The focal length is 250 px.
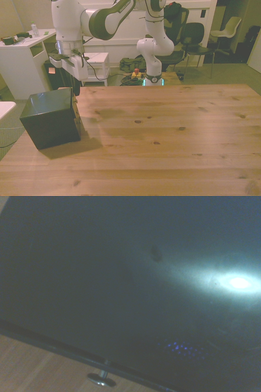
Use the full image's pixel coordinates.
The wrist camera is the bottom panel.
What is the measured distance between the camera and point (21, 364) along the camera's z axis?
28.4 centimetres

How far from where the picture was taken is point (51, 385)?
0.914ft

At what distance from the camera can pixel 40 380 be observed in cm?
28.0

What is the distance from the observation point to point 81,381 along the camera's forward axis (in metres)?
0.279

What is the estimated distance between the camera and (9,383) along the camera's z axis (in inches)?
11.02

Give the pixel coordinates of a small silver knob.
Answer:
(100, 378)

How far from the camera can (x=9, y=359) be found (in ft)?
0.935
